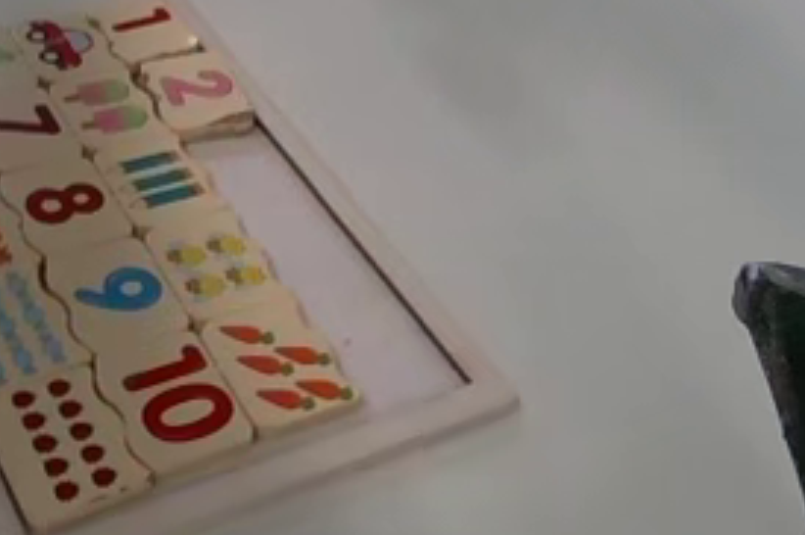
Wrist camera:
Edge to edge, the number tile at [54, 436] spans 2.8 centimeters.
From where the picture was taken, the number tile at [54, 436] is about 25.6 centimeters away.
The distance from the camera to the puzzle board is 28.1 centimeters.
